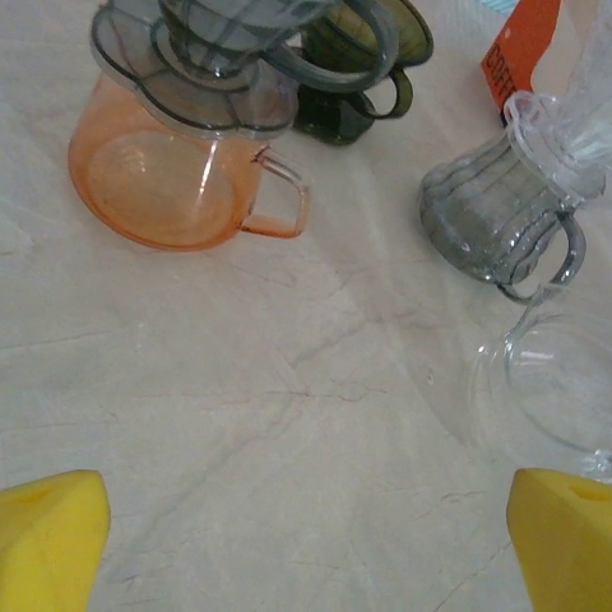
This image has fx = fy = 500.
Question: Find the left/right offset of the handle at (255, 223) relative to the tips of the gripper. [m] Return JSON. Positive means right.
Answer: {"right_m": -0.027}

Question: Along the approach axis only, how far from the fingertips to the handle at (255, 223) in m? Return JSON.
Answer: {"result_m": 0.205}

